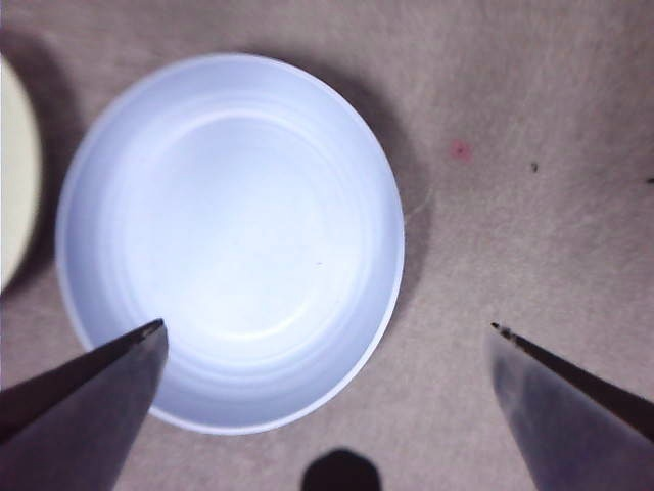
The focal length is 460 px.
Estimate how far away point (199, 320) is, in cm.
27.9
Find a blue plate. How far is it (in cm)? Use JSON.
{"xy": [230, 240], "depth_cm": 27.4}
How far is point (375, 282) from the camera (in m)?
0.25
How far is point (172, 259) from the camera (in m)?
0.28
